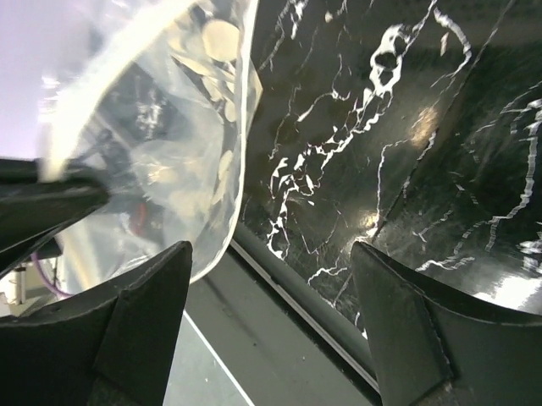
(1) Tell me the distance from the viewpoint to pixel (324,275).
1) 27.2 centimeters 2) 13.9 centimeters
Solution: 1)
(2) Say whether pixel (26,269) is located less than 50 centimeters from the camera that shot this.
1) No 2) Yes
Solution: 1)
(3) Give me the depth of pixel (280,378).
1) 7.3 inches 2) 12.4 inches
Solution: 2)
